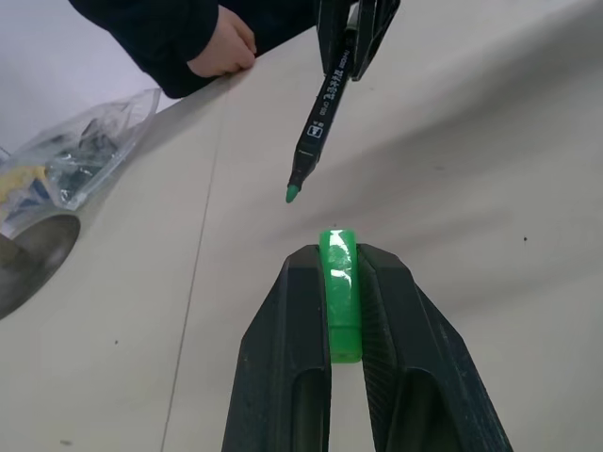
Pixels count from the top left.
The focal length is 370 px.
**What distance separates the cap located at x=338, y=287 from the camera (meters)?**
0.088 meters

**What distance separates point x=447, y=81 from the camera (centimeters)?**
31.0 centimeters

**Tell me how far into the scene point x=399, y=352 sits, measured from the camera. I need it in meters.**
0.062 meters

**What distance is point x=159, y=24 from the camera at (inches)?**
19.4 inches

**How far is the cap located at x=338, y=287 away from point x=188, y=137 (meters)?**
0.483 meters

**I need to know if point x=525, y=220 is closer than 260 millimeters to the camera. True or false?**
true

